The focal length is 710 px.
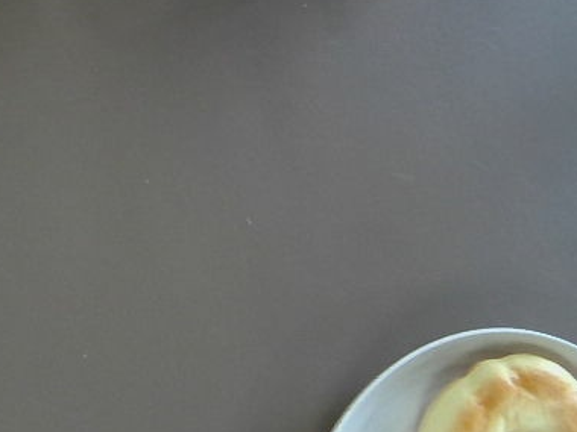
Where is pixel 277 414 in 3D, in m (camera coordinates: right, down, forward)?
(-0.006, 0.100, 0.360)

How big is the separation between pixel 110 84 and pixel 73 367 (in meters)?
0.144

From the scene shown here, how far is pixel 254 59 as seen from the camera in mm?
384

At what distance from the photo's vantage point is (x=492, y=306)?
403mm

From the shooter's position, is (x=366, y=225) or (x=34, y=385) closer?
(x=34, y=385)

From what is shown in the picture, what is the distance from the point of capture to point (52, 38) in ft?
1.166

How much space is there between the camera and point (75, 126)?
13.84 inches

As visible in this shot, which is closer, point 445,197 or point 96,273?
point 96,273

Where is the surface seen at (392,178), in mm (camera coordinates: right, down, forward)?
(58, -21, 397)

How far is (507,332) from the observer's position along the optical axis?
0.357 m

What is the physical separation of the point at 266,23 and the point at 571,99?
0.192 meters

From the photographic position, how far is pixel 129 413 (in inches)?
13.39

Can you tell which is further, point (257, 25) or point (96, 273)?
point (257, 25)

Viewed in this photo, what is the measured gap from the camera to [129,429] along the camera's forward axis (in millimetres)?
339

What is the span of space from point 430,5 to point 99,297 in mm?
254

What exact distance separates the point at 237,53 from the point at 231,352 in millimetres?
159

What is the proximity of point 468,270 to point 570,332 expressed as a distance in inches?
2.69

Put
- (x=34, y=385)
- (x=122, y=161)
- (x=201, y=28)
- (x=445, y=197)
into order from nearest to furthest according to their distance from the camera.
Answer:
(x=34, y=385) < (x=122, y=161) < (x=201, y=28) < (x=445, y=197)

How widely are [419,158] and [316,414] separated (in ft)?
0.497

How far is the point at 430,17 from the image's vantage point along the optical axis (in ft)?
1.376

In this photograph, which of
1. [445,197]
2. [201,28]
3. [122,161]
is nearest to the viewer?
[122,161]

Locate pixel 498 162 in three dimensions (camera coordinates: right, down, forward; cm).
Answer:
(12.2, -3.1, 41.7)

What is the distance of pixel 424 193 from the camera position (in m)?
0.401
